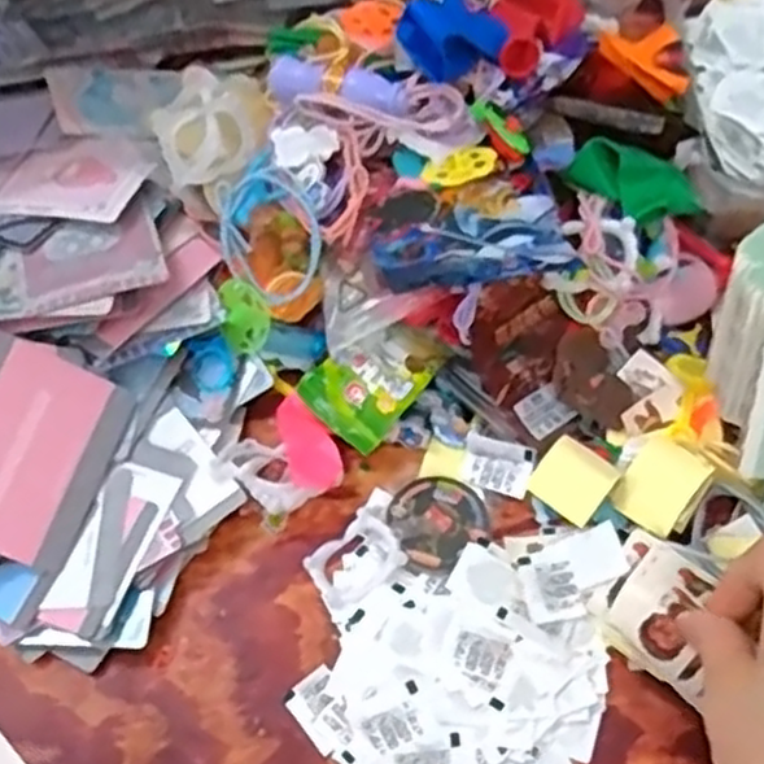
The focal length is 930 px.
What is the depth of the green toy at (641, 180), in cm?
40.8
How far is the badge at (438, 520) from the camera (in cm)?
41.2
